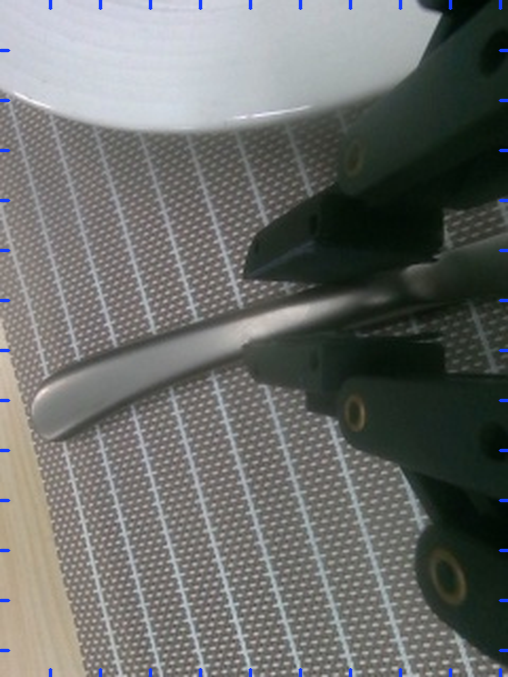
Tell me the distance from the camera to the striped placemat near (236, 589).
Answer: 0.112 m
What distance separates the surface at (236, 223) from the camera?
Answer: 0.118 m
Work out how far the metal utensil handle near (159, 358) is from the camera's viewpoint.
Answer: 0.103 m
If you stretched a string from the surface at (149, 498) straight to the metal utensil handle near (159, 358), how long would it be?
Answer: 0.042 m
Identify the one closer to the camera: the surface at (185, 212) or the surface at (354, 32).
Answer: The surface at (354, 32)
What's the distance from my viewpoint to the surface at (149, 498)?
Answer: 0.120 m
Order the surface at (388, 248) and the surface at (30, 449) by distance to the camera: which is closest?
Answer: The surface at (388, 248)
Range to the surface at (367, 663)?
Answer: 0.102 m
